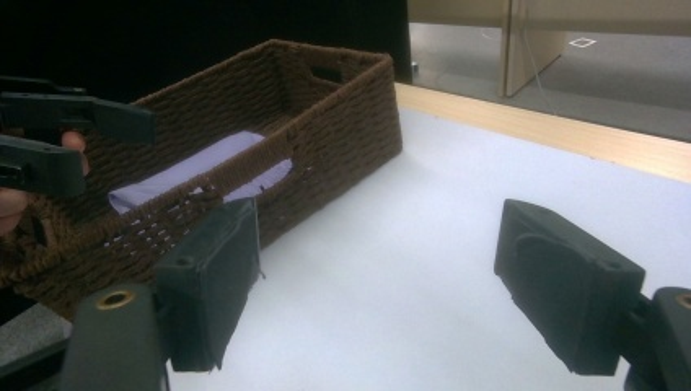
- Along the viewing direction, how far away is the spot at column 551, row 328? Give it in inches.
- 3.0 in
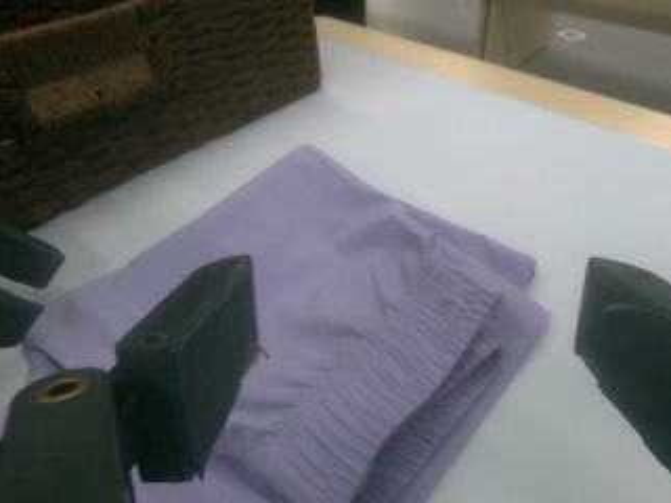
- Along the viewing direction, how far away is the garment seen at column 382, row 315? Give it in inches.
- 8.4 in
